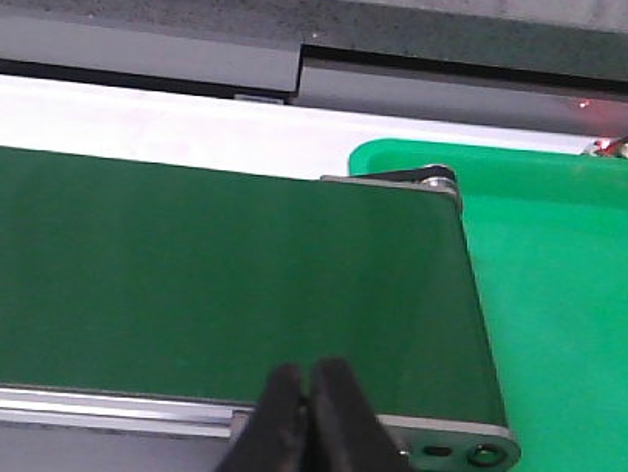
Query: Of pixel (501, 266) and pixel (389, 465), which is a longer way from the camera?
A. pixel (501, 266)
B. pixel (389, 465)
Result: A.
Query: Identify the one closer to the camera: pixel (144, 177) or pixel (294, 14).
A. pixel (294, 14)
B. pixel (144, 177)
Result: B.
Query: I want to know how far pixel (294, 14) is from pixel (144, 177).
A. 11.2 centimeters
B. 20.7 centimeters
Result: B.
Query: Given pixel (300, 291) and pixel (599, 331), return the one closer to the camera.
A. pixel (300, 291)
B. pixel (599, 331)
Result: A.
